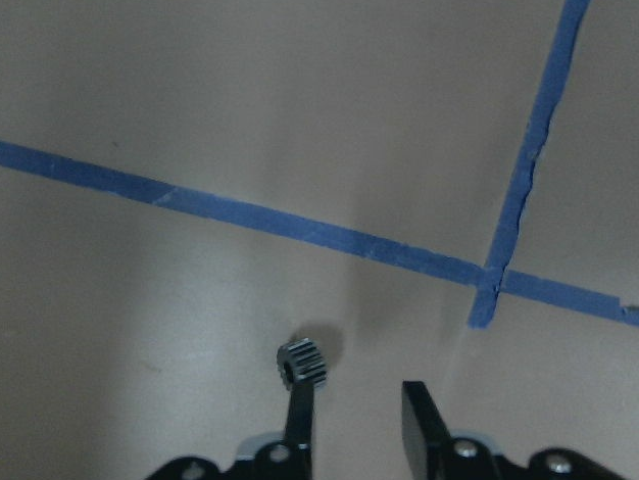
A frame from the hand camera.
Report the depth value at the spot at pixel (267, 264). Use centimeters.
19.9 centimeters

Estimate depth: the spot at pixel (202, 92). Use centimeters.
19.2 centimeters

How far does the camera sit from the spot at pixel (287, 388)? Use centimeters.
20.4 centimeters

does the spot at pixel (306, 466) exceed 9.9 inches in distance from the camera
no

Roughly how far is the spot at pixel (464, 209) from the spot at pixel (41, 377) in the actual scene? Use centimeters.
19.4 centimeters

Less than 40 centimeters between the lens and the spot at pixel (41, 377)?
yes

